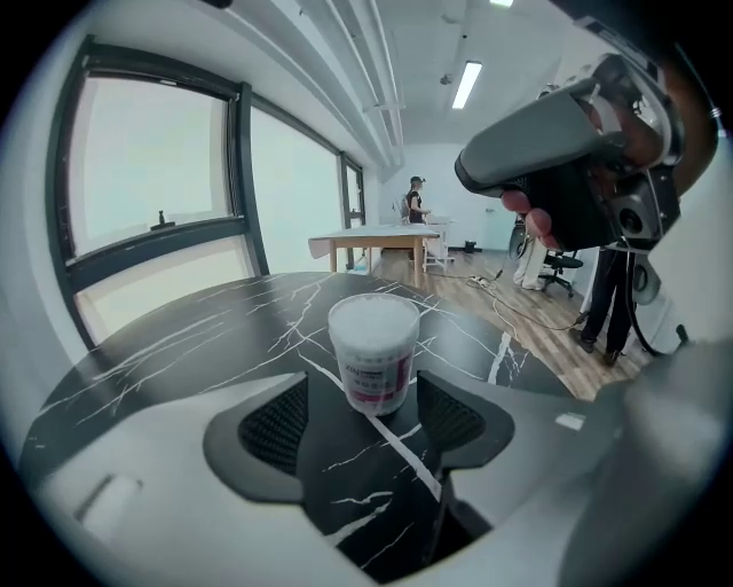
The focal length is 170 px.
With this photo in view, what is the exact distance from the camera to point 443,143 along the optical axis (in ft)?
9.986

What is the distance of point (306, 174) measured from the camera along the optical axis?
1.446 meters

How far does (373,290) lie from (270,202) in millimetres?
1193

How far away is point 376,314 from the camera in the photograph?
10.4 centimetres

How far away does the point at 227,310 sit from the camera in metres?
0.268

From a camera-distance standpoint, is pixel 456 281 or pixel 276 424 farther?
pixel 456 281

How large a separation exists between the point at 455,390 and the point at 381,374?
4.0 centimetres

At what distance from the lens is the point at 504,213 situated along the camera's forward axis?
3249mm

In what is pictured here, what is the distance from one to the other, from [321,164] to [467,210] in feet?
11.112

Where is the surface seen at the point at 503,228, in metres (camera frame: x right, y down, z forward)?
(3.280, -1.404, 3.382)

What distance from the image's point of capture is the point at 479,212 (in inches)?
134.55

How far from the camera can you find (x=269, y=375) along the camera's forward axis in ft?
0.473

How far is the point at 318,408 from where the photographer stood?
11.7 centimetres

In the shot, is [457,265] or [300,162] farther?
[457,265]

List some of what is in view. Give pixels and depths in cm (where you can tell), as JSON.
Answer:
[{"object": "pink label", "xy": [403, 374], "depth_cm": 9.9}, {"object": "long white table", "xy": [373, 237], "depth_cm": 98.7}, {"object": "person", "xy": [415, 201]}]

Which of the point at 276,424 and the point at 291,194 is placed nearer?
the point at 276,424

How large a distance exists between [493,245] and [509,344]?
4648 millimetres

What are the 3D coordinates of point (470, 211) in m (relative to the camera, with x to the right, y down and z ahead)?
(2.401, -1.756, 3.459)
